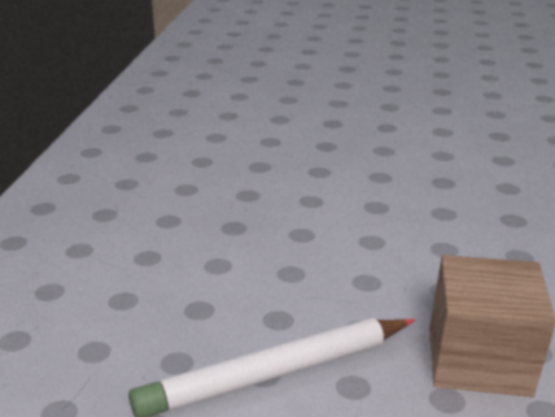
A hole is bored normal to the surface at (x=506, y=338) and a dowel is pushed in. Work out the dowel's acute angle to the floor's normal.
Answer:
90°
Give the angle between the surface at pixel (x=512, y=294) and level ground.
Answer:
0°
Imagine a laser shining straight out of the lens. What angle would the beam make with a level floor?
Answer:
30°
